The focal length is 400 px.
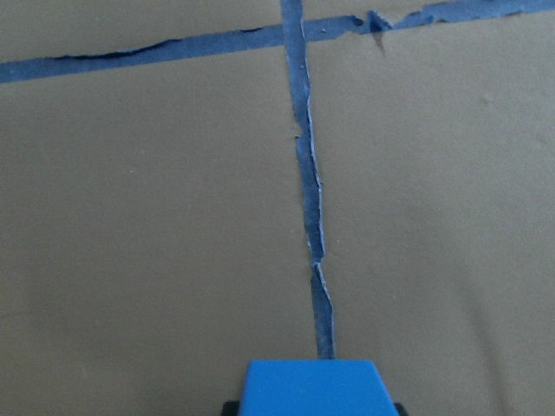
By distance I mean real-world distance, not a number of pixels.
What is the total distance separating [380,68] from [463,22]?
42 millimetres

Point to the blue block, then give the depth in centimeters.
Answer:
(316, 388), 12.7 centimeters

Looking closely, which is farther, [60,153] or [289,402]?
[60,153]

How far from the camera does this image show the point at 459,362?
0.171 meters

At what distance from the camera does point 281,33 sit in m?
0.183

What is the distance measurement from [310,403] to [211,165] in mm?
107

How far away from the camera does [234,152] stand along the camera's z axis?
0.182 m

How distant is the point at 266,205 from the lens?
0.180 meters

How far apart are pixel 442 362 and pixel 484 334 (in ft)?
0.071

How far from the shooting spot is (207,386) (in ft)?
0.582

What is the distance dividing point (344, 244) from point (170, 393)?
0.102 m

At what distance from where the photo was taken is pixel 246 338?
17.7cm

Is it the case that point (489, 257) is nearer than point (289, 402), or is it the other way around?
point (289, 402)

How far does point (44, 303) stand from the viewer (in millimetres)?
184

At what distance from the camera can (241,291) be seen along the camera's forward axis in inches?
7.03

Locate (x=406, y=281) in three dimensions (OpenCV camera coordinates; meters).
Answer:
(0.056, 0.032, 0.174)

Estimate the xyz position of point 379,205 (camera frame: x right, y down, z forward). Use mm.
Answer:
(44, 0, 177)
